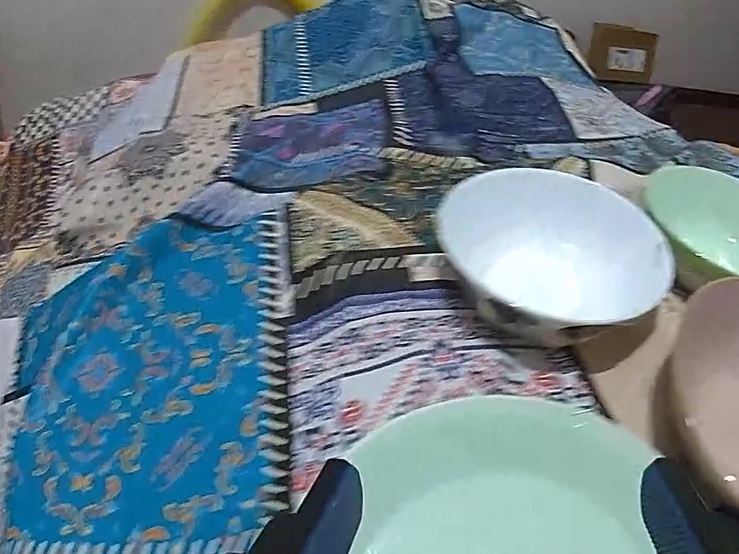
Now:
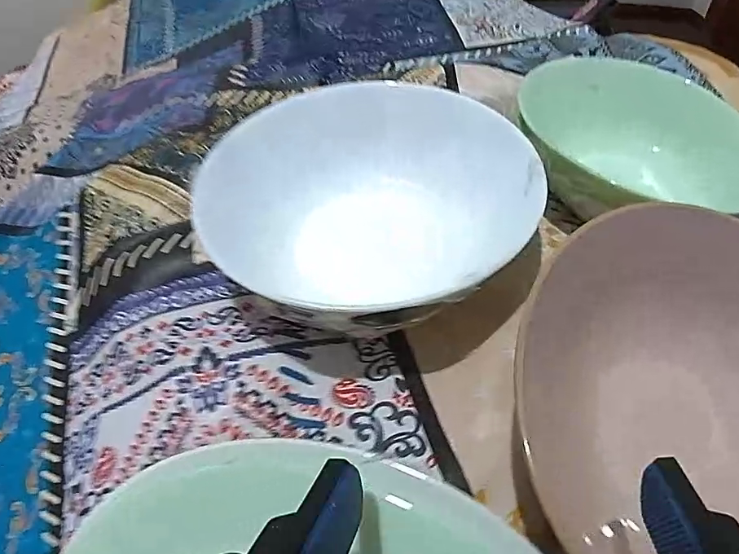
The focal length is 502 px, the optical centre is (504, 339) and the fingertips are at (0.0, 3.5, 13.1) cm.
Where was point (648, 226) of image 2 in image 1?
out of view
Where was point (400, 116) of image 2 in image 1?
[567, 199]
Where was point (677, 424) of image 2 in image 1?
out of view
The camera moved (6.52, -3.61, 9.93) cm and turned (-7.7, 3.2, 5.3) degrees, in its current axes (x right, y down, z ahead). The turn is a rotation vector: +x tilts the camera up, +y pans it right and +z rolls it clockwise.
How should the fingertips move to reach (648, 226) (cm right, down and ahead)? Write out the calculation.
Match in image 1: out of view, so can't triangulate
Depth by eye ≈ 17.5 cm
Right of the camera ≈ 5.3 cm
Down from the camera ≈ -4.1 cm
Offset = (right, down, depth) − fingertips = (5.3, -4.1, 17.5) − (0.0, 3.5, 13.1) = (5.3, -7.6, 4.4) cm
Would the fingertips close on that exact spot? no
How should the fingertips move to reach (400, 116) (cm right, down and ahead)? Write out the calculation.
Match in image 1: (567, 199)
Lens distortion: too large to triangulate
Depth by eye ≈ 22.9 cm
Right of the camera ≈ -5.2 cm
Down from the camera ≈ -11.1 cm
Offset = (right, down, depth) − fingertips = (-5.2, -11.1, 22.9) − (0.0, 3.5, 13.1) = (-5.2, -14.6, 9.8) cm
Would the fingertips close on that exact spot? no
